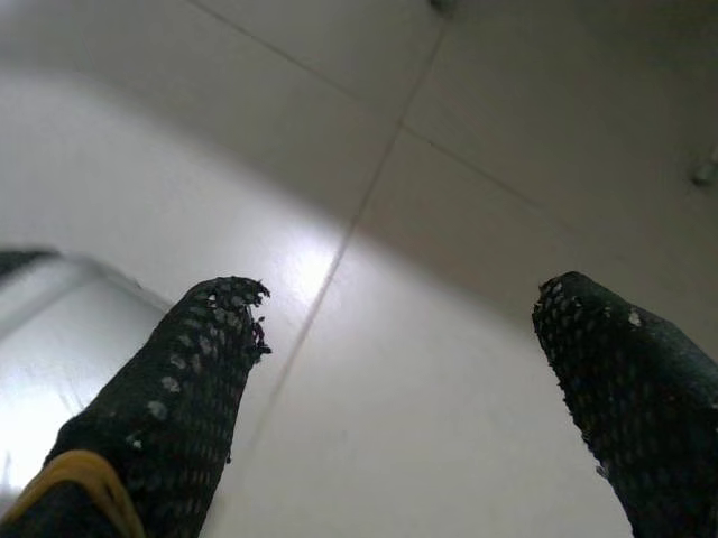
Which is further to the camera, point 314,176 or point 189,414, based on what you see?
point 314,176

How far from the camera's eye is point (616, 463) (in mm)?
74

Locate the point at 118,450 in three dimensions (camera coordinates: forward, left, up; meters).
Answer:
(0.056, 0.030, -0.023)

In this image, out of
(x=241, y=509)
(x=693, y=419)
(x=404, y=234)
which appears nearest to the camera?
(x=693, y=419)

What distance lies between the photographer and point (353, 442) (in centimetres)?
44.9

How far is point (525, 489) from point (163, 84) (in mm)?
573

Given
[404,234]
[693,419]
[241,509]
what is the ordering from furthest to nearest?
[404,234] > [241,509] > [693,419]

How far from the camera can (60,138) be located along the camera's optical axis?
0.424m

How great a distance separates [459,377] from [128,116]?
0.434 meters

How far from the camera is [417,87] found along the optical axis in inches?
22.54

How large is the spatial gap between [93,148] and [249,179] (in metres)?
0.145

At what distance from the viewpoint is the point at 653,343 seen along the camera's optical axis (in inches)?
2.73

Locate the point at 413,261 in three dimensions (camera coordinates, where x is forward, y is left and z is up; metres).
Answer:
(0.514, -0.058, 0.006)

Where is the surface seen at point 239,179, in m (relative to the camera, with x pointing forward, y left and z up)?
(0.472, 0.126, 0.090)

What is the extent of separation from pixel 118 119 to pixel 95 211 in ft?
0.322

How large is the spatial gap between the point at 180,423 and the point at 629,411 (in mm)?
66

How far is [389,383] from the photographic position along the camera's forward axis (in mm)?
473

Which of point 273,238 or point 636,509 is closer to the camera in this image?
point 636,509

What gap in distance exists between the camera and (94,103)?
0.442 m

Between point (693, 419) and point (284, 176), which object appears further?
point (284, 176)

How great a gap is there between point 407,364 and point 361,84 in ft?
1.087

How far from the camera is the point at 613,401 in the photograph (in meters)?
0.074

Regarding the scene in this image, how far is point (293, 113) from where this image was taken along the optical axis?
1.672 ft
